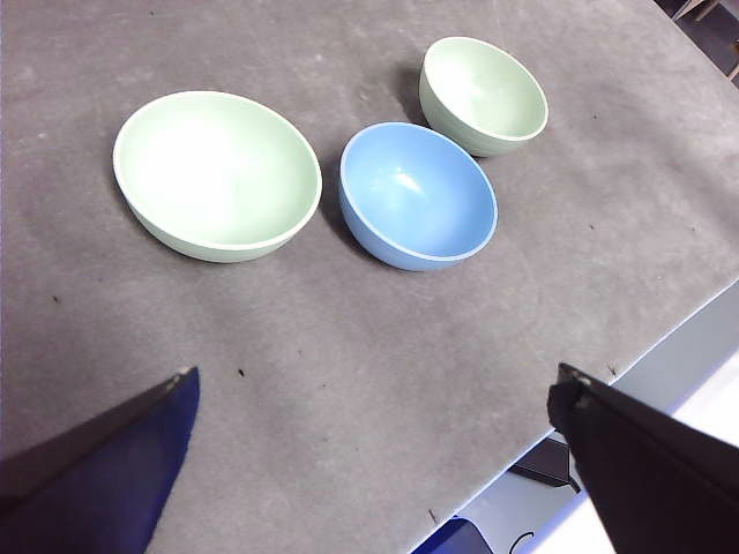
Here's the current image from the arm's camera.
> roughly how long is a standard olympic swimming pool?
An Olympic swimming pool is 50 metres long.
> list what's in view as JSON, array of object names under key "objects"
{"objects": ["pale green bowl", "pale green bowl", "blue bowl", "grey tabletop", "gripper fingers"]}
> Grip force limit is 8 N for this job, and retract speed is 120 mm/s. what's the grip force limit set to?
8 N
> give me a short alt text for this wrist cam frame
Three empty bowls, two pale green and one blue, on a grey tabletop with dark gripper fingers at the bottom edges.
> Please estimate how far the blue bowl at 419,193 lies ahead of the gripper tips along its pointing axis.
36 cm
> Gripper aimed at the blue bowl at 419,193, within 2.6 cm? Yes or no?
no
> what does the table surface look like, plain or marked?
It's a mottled grey surface with faint blotches and a few small dark specks.
